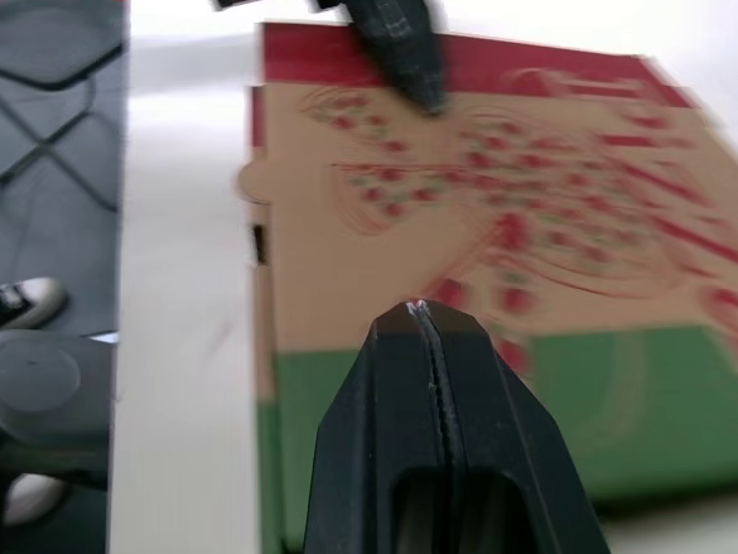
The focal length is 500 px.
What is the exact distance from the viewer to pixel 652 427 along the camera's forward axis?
0.125m

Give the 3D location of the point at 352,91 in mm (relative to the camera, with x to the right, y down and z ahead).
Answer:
(-6, -73, 193)

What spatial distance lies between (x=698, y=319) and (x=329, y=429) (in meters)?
0.139

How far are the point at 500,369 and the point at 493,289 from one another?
76mm

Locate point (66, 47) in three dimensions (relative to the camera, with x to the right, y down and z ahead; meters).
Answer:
(-0.576, -0.437, 0.941)

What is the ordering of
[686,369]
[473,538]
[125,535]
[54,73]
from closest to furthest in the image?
[473,538] → [686,369] → [125,535] → [54,73]

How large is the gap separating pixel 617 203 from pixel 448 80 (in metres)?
0.086

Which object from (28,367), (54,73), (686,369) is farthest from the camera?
(54,73)

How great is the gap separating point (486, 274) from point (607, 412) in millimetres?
49

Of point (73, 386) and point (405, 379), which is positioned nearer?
point (405, 379)

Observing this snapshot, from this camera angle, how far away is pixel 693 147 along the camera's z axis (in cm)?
21.6

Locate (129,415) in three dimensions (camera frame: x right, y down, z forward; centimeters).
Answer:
(-10.4, 6.0, 21.6)

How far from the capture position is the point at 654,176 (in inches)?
7.77

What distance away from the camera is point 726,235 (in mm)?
182

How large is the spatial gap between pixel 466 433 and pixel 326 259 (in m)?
0.090

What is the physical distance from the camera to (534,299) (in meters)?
0.145

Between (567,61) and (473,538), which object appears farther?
(567,61)

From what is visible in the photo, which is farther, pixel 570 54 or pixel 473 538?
pixel 570 54

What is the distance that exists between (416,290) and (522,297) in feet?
0.106

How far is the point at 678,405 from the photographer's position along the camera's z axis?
131mm

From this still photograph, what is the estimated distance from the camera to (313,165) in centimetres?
16.7

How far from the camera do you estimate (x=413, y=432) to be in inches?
2.37

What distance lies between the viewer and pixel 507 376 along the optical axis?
0.236 ft
